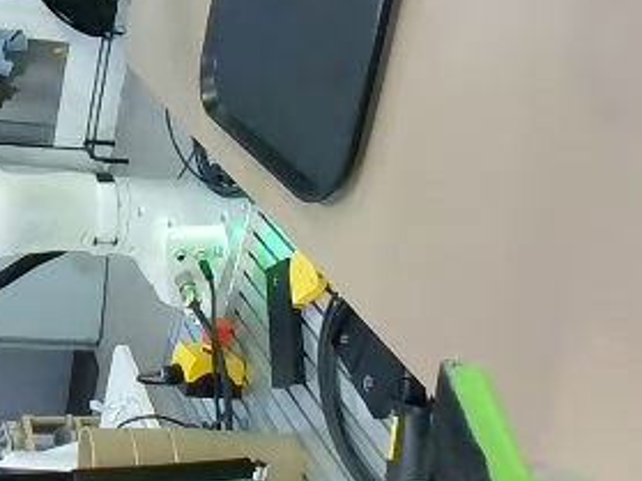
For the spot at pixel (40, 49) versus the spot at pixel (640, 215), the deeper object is the spot at pixel (40, 49).
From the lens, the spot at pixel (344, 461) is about 851 mm away.
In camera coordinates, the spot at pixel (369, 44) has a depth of 567 mm.
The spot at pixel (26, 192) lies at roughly 1011 mm from the camera.
